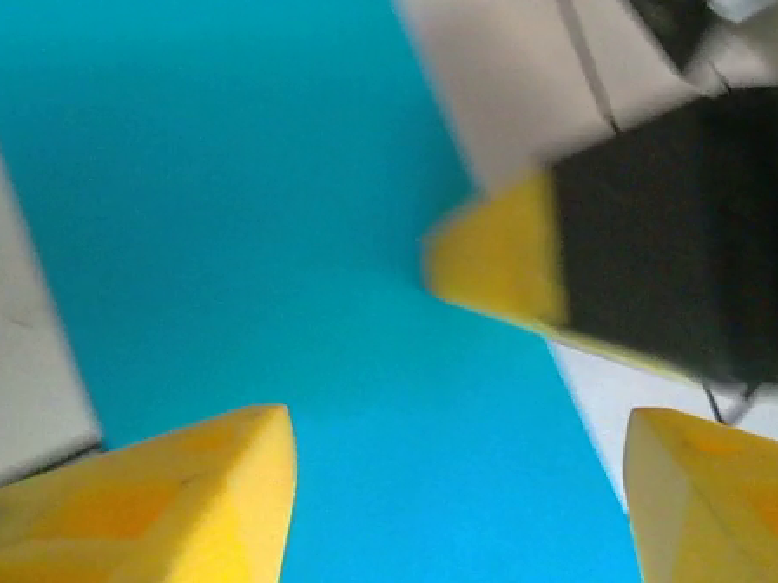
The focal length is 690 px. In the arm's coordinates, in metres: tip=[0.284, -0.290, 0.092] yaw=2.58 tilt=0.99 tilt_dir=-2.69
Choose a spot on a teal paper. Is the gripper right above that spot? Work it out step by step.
Teal paper: pixel (231, 160)
Where the gripper would land: (223, 433)
Gap right in the image: about -0.006 m
Gap up in the image: about 0.066 m
Image right, in the arm's axes = (cos(yaw), sin(yaw)) = (cos(2.58), sin(2.58)) = (-0.846, 0.533)
Image up, in the arm's axes = (-sin(yaw), cos(yaw)) = (-0.533, -0.846)
Move = gap right * image right + gap up * image up = -0.006 * (-0.846, 0.533) + 0.066 * (-0.533, -0.846) = (-0.030, -0.059) m
Target = tip + move = (0.284, -0.290) + (-0.030, -0.059) = (0.254, -0.349) m
Length of the move = sqrt((-0.030)^2 + (-0.059)^2) = 0.066 m
Lined up (within 0.02 m)? 0.066 >= 0.02, so no
